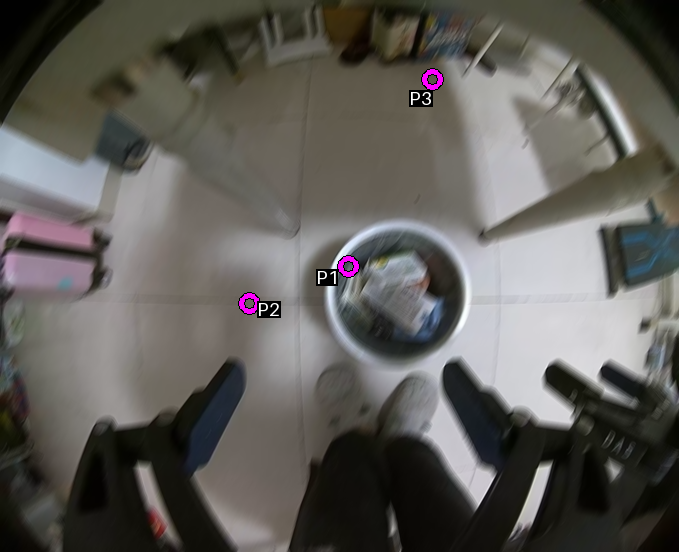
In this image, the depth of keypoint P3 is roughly 67.2 cm.
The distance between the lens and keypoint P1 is 47.6 cm.
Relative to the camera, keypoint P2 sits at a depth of 65.9 cm.
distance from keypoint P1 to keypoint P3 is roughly 79.3 cm
